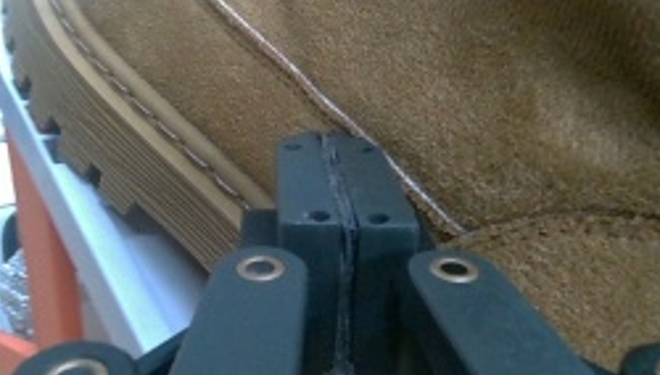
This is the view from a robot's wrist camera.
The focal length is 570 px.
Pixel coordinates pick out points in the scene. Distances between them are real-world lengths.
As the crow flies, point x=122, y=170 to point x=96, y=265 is 1 in.
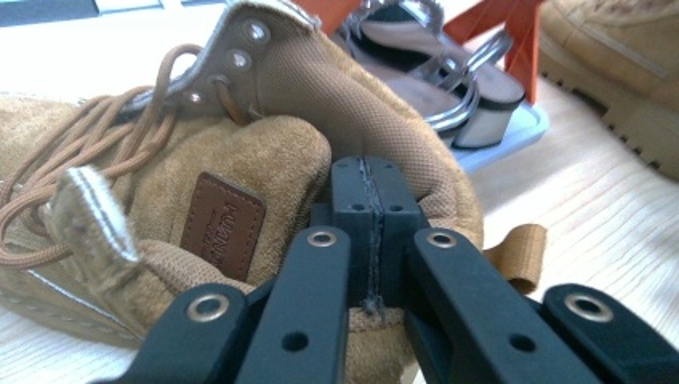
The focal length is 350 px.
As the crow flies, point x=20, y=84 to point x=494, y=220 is 15 in.
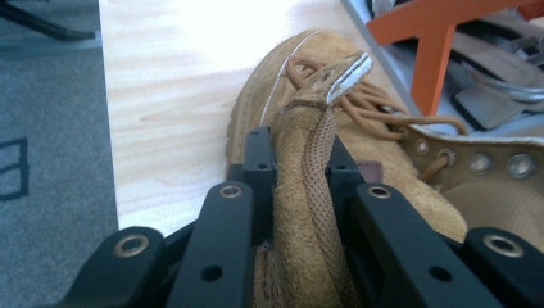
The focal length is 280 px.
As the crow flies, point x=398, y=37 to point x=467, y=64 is 3 in.
